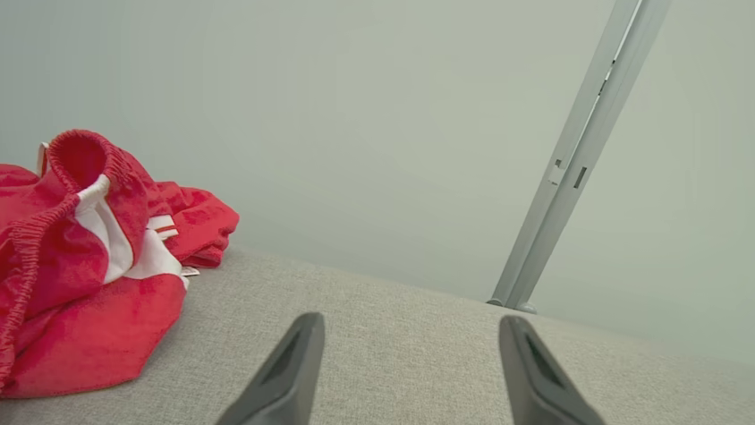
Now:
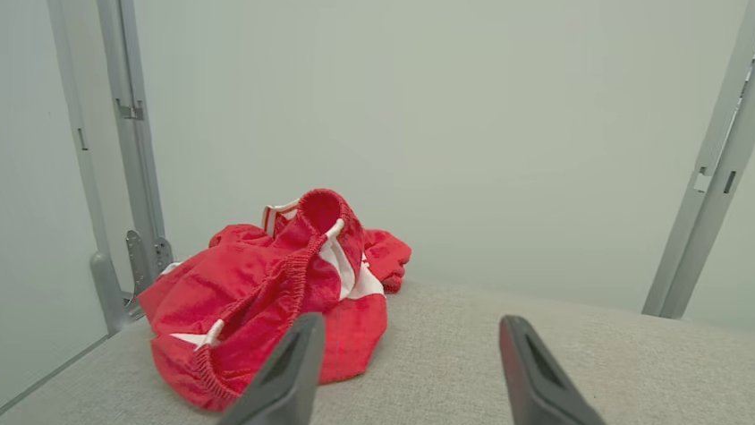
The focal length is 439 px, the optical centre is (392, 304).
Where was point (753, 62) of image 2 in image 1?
[614, 62]
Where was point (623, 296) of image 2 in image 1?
[473, 282]
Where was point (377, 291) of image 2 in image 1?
[170, 270]
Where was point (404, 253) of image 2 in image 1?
[229, 220]
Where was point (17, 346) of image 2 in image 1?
out of view
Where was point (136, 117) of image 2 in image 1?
out of view
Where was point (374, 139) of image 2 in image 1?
[221, 76]
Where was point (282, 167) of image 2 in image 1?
[103, 95]
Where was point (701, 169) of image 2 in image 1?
[557, 162]
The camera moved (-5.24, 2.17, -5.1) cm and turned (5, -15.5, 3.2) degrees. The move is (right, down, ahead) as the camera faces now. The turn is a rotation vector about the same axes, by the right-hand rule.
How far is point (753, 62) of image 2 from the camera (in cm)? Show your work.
In image 1: (614, 62)
Lens distortion: too large to triangulate
Depth ≈ 60.4 cm
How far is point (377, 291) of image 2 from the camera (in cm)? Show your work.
In image 1: (170, 270)
Lens distortion: small
Without the rotation = (170, 270) rotated by (-5, 15.5, -3.2) degrees = (304, 318)
Disparity in x = 304 - 377 = -73 px
Pixels from centre = 304 - 392 = -88 px
Depth = (focal length * move right - pixels from centre * move ahead) / disparity = (439 * (-5.24) - (-88) * (-5.1)) / (-73) = (-2300.36 - 448.8) / (-73) = -2749.16 / (-73) = 37.7 cm
